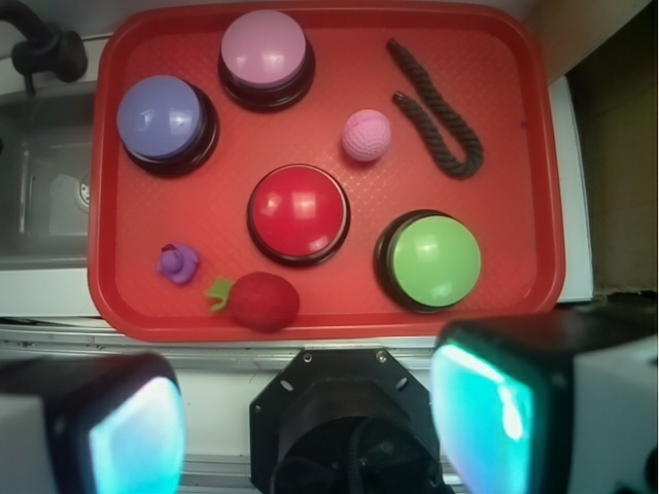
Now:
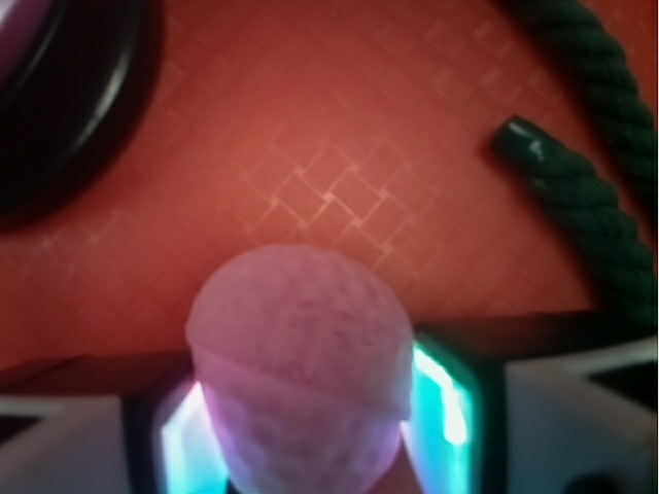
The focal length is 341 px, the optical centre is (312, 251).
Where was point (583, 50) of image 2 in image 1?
[416, 75]
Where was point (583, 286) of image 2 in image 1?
[419, 133]
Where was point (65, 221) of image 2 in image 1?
[290, 111]
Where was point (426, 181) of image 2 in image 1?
[378, 106]
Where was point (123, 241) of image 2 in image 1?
[305, 116]
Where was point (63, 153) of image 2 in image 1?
[297, 93]
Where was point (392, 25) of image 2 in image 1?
[371, 70]
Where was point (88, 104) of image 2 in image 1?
[304, 83]
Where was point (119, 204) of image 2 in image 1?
[304, 108]
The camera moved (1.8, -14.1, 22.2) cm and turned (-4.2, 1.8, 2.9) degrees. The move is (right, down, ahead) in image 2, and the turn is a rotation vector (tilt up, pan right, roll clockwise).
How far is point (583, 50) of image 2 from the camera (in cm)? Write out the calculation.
In image 1: (416, 75)
Lens distortion: too large to triangulate
Estimated depth ≈ 6.4 cm
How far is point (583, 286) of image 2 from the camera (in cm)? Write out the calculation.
In image 1: (419, 133)
Lens distortion: too large to triangulate
Estimated depth ≈ 7.4 cm
